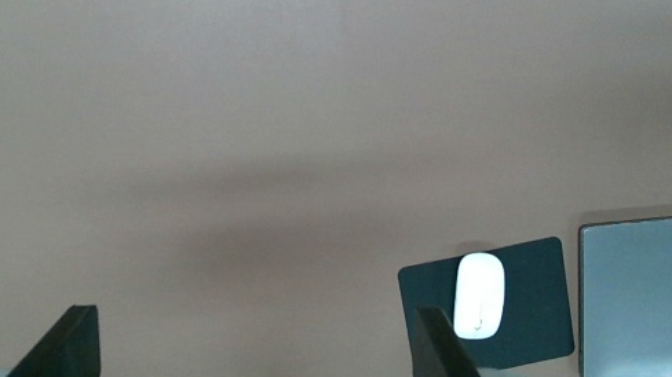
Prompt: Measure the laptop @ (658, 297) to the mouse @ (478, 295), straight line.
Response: 23.6 cm.

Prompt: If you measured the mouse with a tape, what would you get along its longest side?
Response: 11.0 cm.

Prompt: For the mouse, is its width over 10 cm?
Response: Nope.

